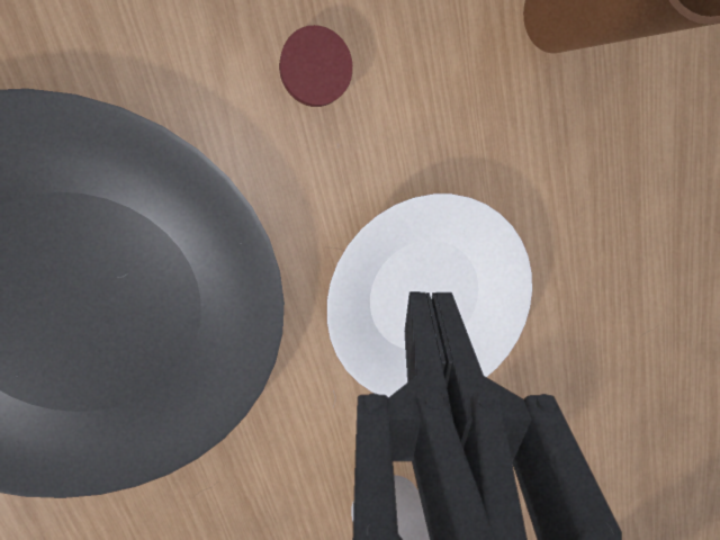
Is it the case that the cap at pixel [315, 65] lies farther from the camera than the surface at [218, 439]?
No
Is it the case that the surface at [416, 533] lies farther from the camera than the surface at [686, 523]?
No
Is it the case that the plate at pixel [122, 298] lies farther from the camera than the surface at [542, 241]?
No
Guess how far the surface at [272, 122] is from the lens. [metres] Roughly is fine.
0.24m
